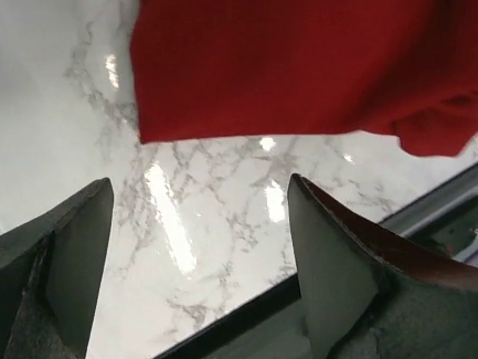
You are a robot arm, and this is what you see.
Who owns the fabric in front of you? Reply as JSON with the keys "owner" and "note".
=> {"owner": null, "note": "The photo can't show who owns the fabric."}
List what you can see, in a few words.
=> Red cloth, marbled white surface, dark gripper fingers
Verify: TCP axis passes within 0.04 m of the red cloth at x=318, y=12. Write 1 for yes and 0 for no.
=> 0
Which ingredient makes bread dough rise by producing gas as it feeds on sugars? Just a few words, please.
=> Yeast
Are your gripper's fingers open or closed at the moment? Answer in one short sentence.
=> My gripper's fingers are open, with a wide gap between them.
